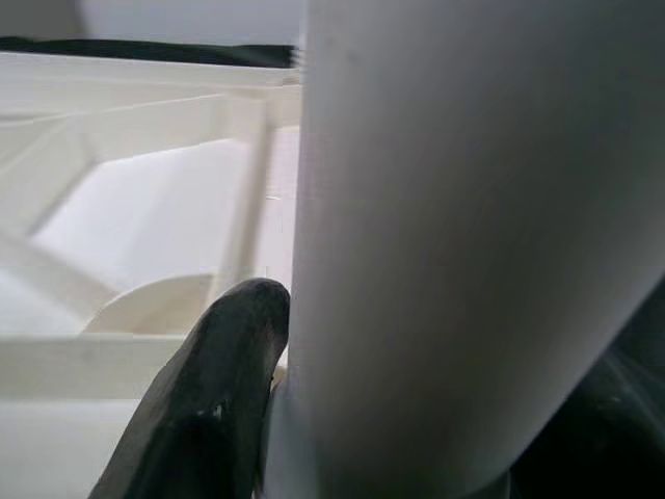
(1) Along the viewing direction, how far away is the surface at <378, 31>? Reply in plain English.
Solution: From the lens, the surface at <378, 31> is about 4.6 centimeters away.
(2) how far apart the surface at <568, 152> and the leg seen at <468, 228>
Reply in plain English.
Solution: Going straight from the surface at <568, 152> to the leg seen at <468, 228> covers 1.3 centimeters.
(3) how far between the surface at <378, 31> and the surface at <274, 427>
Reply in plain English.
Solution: Measured point to point, the surface at <378, 31> and the surface at <274, 427> are 5.7 centimeters apart.
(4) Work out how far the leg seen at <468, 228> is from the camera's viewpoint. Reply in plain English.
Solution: The camera sees the leg seen at <468, 228> at a depth of 4.9 centimeters.
